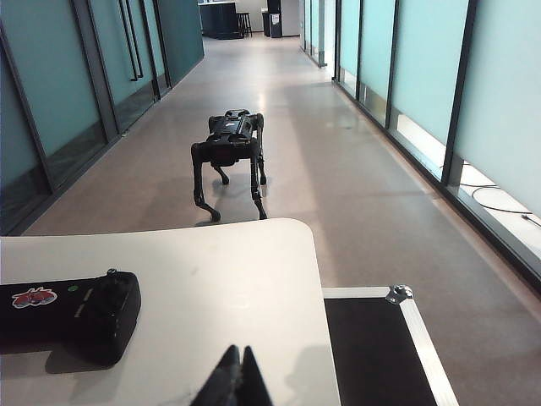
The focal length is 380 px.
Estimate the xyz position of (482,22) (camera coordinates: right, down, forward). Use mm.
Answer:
(917, -796, 1710)

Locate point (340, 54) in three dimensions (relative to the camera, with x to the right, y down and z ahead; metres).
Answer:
(0.800, -1.816, 4.757)

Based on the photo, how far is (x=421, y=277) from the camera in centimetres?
156.1

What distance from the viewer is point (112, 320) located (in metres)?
0.37

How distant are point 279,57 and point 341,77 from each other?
2160 mm

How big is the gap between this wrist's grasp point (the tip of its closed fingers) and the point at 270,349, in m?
0.31

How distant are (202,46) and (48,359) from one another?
23.370 ft

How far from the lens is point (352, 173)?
8.322ft

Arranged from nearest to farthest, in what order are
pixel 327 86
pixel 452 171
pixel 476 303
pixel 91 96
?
pixel 476 303, pixel 452 171, pixel 91 96, pixel 327 86

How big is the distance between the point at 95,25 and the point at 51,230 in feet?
5.87

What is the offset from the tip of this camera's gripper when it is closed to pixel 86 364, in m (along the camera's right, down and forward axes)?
(-0.175, 0.121, 0.281)

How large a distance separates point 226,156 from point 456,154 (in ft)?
4.01

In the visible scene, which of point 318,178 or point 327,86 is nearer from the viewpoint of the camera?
point 318,178

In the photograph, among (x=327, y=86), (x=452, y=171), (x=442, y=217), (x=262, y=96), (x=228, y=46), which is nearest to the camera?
(x=442, y=217)

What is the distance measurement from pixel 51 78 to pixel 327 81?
3672 millimetres

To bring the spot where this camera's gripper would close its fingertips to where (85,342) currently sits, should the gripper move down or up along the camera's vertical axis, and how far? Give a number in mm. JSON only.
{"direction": "down", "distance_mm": 100}

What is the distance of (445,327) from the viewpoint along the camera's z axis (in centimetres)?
132.1

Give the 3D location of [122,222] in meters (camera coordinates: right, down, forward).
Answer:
(-0.829, 0.109, 2.087)

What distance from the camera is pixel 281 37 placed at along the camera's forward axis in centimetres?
804.9

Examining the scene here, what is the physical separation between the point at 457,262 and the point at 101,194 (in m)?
2.04

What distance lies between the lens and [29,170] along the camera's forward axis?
214.0 centimetres

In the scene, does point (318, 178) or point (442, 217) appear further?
point (318, 178)

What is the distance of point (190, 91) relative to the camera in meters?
5.13

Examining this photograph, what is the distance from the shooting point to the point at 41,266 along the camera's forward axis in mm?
524

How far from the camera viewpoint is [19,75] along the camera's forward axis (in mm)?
2032

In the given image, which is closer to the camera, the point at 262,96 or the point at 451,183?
the point at 451,183

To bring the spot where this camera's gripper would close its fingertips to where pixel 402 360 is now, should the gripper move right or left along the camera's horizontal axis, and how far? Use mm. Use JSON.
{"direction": "right", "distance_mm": 196}
